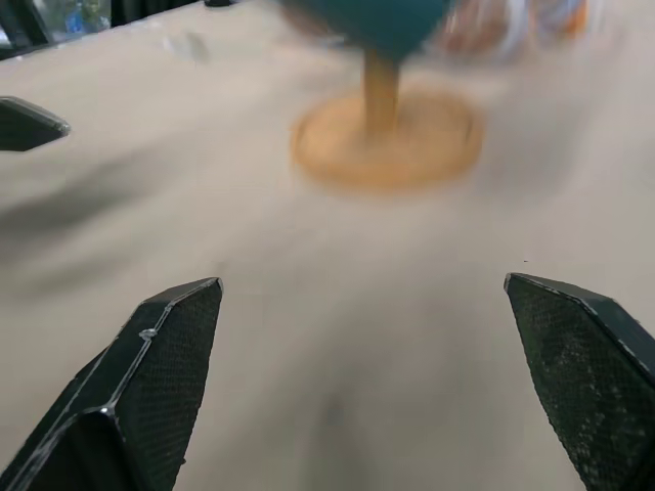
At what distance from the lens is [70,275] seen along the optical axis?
0.658 ft

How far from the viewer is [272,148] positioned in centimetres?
27.5

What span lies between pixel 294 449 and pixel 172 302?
0.228 ft

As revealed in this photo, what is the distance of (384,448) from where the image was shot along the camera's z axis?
116mm

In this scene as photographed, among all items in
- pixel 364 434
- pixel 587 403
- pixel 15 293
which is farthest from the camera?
pixel 15 293

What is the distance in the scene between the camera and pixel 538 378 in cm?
8.7

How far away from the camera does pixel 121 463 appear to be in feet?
0.19

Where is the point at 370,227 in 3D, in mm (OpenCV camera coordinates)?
(24, -9, 202)

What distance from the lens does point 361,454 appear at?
4.61 inches

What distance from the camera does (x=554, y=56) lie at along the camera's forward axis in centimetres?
31.9

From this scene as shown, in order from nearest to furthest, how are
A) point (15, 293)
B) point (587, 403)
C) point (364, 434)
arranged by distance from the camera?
point (587, 403), point (364, 434), point (15, 293)

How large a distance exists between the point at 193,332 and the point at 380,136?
0.649 ft

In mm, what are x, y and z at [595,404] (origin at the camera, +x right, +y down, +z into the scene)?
(46, 27, 68)

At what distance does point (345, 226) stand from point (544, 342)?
130 mm

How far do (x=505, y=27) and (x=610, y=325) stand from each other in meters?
0.32

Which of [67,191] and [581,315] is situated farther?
[67,191]

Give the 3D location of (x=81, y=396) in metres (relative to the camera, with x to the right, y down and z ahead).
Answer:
(-0.035, 0.022, 0.058)

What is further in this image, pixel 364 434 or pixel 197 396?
pixel 364 434

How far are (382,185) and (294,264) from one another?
70mm

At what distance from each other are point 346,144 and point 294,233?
3.03 inches

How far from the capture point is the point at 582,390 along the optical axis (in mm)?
71

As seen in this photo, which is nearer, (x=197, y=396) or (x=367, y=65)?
(x=197, y=396)

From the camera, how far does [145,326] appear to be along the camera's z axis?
68 millimetres
